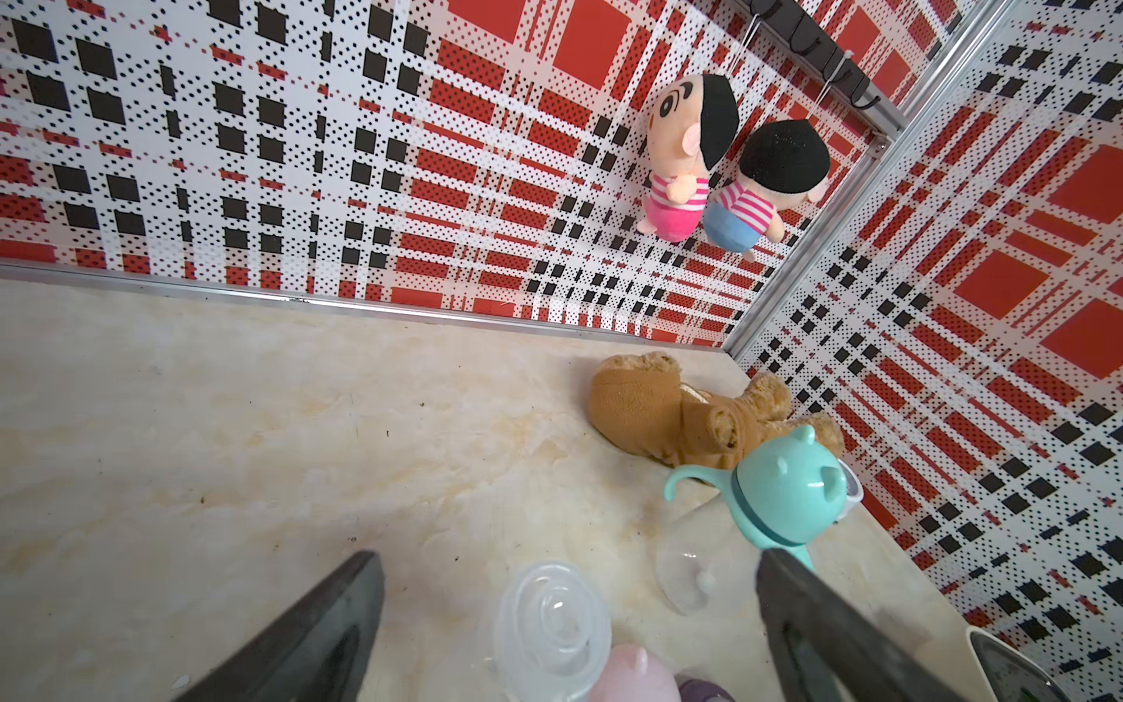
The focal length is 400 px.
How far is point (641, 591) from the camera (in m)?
0.353
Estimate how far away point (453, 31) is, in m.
0.386
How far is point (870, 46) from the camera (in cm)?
55.7
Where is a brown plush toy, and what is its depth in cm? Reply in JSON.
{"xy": [664, 420], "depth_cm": 44.0}
